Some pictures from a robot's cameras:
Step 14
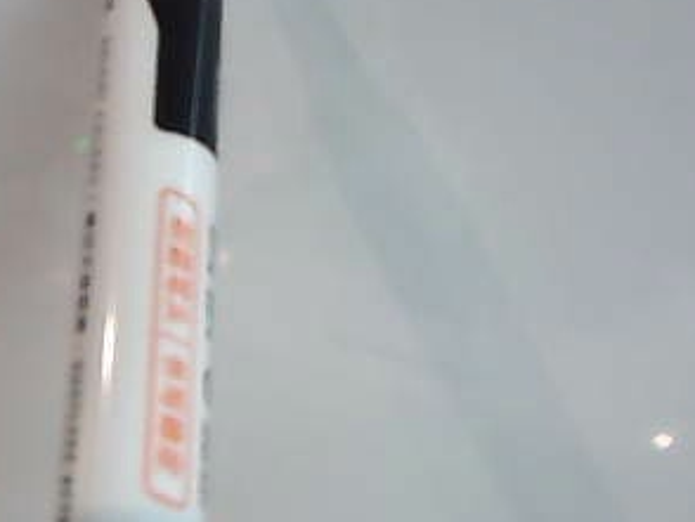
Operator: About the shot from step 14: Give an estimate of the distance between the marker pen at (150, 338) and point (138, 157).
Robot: It comes to 0.8 inches.
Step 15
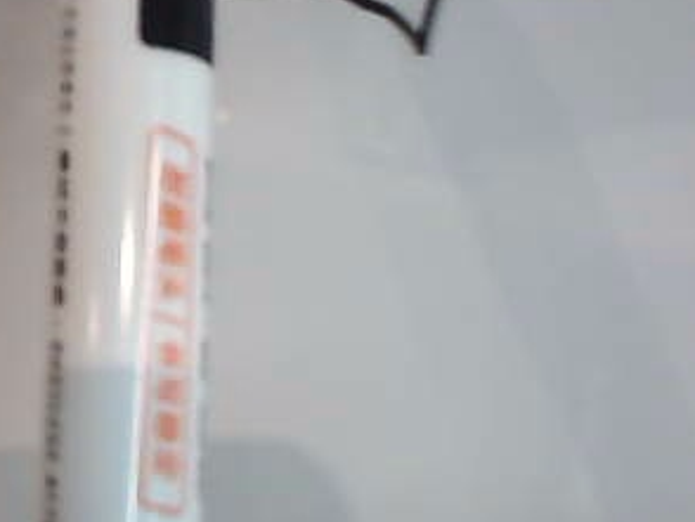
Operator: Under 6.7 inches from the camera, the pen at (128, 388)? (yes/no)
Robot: Yes.
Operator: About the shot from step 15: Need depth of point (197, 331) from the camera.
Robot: The camera is 3.8 inches from point (197, 331).
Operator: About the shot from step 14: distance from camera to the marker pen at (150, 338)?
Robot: About 4.1 inches from the camera.
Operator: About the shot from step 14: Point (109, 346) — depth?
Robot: Maybe 4.1 inches.
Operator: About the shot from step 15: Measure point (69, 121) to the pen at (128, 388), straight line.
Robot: My estimate is 0.9 inches.
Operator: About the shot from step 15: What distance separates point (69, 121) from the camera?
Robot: The depth is 3.7 inches.
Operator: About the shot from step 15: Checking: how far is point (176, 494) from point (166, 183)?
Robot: I get 1.1 inches.
